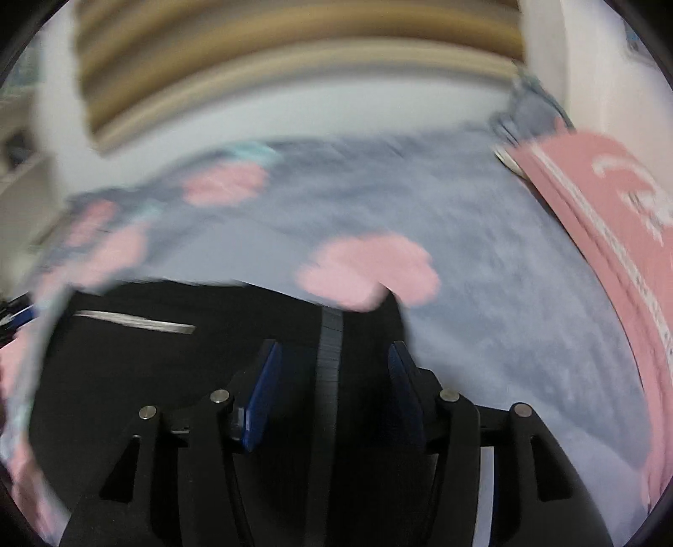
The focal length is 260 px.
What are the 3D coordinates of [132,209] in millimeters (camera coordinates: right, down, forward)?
(-588, -209, 560)

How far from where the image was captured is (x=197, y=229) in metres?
0.421

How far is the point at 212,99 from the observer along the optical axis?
51.3 cm

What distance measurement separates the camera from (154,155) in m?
0.600

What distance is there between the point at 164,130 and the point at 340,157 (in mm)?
548

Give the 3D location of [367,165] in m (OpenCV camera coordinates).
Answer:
(0.064, -0.237, 0.492)

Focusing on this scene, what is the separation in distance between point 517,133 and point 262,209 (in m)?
0.629

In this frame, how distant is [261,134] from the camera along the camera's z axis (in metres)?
0.603

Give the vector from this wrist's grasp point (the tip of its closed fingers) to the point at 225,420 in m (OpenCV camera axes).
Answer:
(-0.035, 0.005, -0.063)

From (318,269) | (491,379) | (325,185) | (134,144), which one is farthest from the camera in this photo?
(134,144)

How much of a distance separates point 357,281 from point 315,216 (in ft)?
0.521

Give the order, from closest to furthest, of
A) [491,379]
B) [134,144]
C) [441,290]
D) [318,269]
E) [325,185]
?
[491,379], [441,290], [318,269], [325,185], [134,144]

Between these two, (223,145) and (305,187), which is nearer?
(305,187)

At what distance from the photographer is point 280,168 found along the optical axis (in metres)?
0.530

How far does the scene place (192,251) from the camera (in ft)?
1.219

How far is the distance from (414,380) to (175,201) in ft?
2.124

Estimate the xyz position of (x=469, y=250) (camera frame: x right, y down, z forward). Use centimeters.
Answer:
(16.9, -4.0, 29.8)

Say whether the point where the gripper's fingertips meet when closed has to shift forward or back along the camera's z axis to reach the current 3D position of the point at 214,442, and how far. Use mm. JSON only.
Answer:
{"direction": "back", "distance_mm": 76}

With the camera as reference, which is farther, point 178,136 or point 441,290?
point 178,136

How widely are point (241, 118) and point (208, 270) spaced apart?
1.599 feet

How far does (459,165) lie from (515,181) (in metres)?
0.124

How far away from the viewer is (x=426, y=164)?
18.55 inches

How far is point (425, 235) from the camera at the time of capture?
12.96 inches

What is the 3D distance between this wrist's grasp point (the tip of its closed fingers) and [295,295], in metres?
0.162

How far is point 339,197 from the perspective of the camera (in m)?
0.424

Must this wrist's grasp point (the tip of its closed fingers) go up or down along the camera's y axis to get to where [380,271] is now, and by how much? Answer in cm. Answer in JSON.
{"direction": "up", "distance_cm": 4.9}

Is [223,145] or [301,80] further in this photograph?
[223,145]
